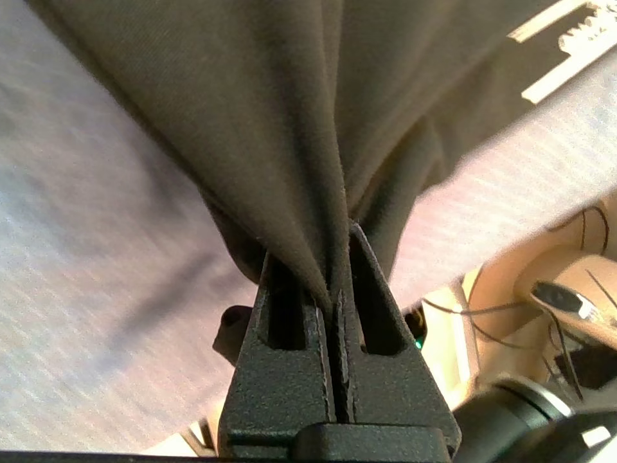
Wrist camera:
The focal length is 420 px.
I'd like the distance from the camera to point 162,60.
about 98 mm
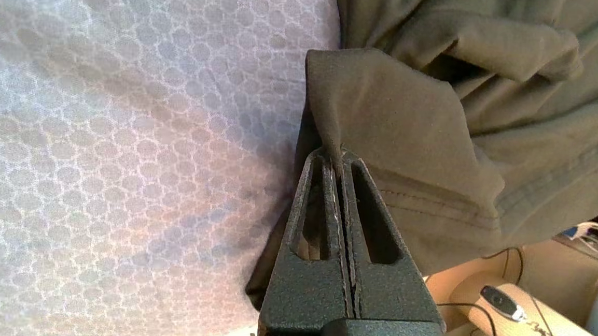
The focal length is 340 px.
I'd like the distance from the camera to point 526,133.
about 194 mm
